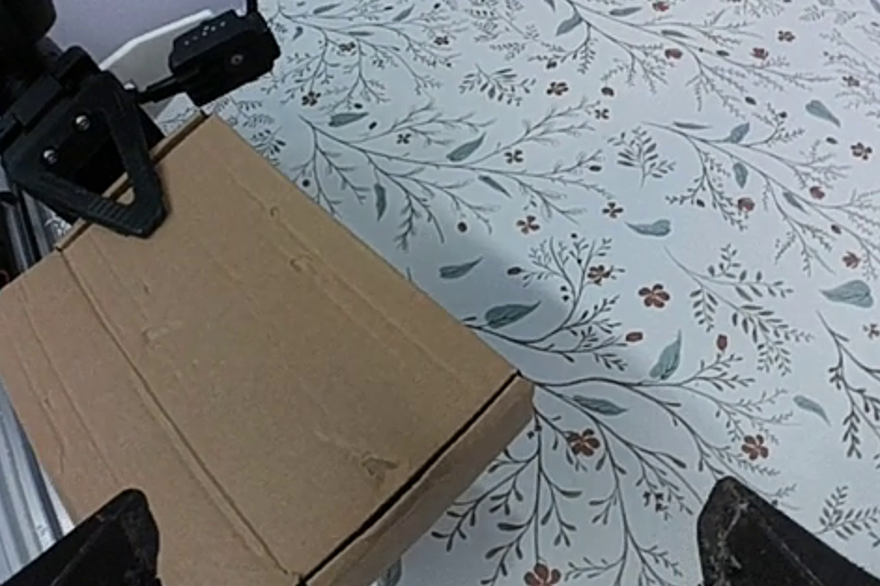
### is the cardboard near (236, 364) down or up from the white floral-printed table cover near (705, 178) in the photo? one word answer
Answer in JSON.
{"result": "down"}

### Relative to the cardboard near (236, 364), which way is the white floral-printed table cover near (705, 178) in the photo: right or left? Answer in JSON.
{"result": "right"}

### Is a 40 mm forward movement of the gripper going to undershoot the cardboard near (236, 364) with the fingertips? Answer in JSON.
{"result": true}

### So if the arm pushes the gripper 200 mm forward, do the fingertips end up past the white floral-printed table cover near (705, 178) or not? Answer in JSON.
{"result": false}

